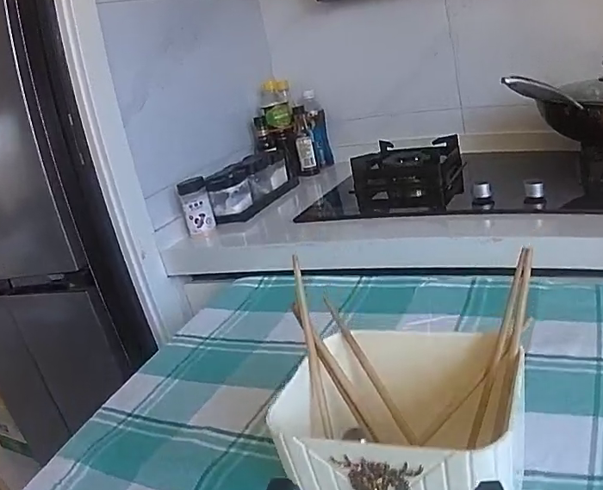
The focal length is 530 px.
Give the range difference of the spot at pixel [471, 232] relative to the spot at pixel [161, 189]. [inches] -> -10.9 in.
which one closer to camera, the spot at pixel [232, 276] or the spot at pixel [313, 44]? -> The spot at pixel [232, 276].
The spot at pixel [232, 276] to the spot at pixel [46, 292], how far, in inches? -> 20.5 in.
